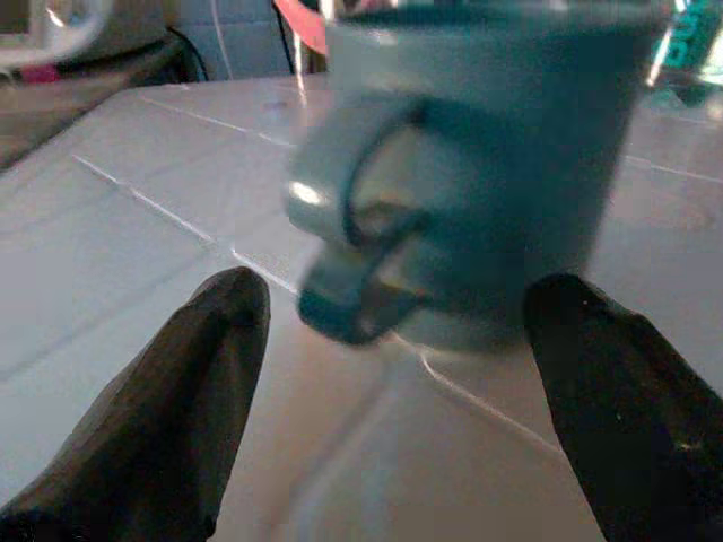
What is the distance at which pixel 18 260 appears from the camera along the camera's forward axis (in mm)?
208

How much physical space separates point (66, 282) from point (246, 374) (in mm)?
147

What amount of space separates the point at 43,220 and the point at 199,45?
56.4 centimetres

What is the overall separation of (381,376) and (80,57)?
57.2 centimetres

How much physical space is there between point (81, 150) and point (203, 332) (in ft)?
1.098

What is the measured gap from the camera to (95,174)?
29.4 centimetres

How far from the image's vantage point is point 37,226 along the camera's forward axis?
0.774ft

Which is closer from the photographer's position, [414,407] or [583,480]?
[583,480]

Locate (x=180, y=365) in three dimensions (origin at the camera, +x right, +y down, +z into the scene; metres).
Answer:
(-0.026, 0.014, 0.064)

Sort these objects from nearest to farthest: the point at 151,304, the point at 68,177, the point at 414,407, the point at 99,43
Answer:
1. the point at 414,407
2. the point at 151,304
3. the point at 68,177
4. the point at 99,43

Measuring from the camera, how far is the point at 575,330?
0.081m

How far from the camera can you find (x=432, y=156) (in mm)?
102

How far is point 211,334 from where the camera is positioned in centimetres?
7.1

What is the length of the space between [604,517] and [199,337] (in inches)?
2.78

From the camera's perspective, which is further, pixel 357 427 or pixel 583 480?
pixel 357 427

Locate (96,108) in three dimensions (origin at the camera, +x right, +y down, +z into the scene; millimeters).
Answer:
(-255, -149, 435)

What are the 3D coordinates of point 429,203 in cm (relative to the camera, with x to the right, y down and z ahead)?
(1.6, -1.4, 10.7)

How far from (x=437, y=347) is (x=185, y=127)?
1.022 feet

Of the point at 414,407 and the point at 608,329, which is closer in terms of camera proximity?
the point at 608,329

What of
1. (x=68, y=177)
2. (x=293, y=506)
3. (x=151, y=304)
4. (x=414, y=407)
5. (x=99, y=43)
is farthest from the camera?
(x=99, y=43)

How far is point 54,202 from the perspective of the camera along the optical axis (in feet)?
0.854

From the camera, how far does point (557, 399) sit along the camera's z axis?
0.290 ft

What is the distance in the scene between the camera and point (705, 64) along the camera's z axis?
0.335m
